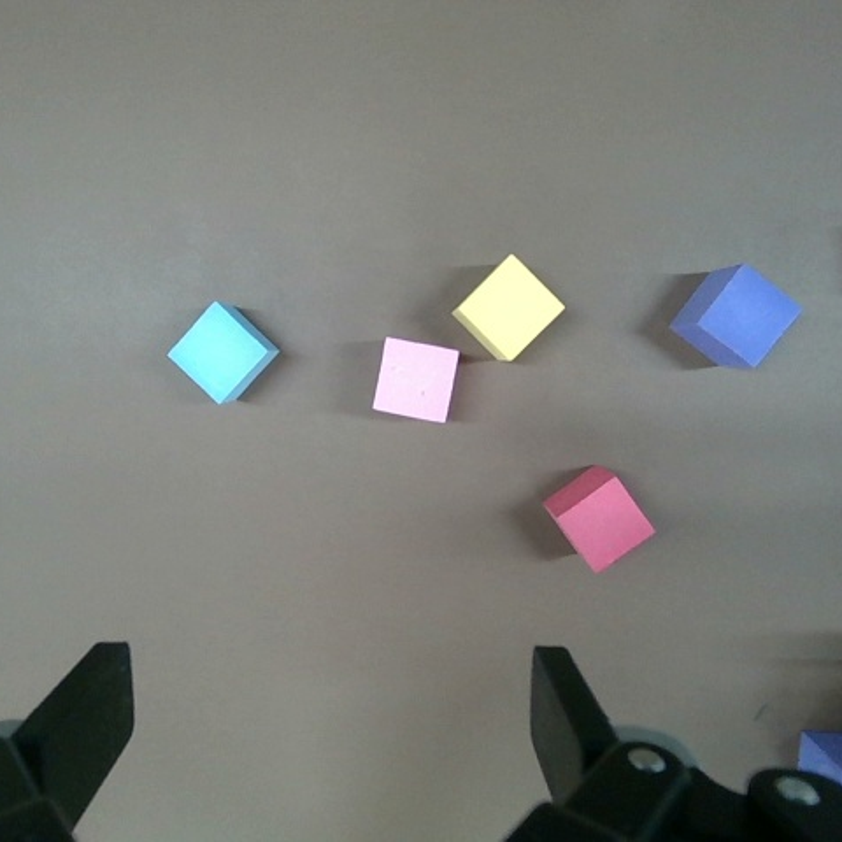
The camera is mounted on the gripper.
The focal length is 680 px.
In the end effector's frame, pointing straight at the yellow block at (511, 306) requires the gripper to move up.
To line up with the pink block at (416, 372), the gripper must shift right.
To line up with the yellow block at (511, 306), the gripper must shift right.
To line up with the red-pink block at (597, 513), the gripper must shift right.
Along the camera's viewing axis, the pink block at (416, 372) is 55.0 centimetres out.
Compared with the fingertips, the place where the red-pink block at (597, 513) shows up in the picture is higher.
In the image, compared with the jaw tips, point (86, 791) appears lower.
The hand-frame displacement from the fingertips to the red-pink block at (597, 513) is 19.4 centimetres to the right, 4.2 centimetres down and 39.4 centimetres forward.
